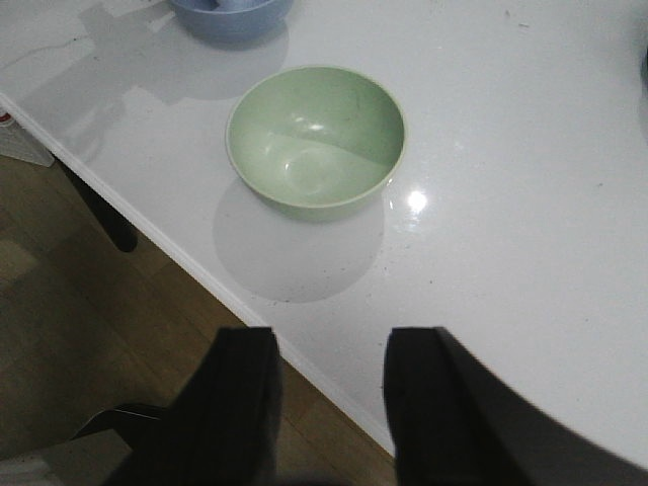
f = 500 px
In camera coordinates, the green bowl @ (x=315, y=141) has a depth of 42 cm.
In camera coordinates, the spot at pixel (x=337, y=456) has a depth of 103 cm.
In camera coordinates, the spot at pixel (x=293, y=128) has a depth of 42 cm.
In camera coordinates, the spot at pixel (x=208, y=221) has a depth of 40 cm.
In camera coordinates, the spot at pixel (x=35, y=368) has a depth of 113 cm.
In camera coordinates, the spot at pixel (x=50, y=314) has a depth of 119 cm.
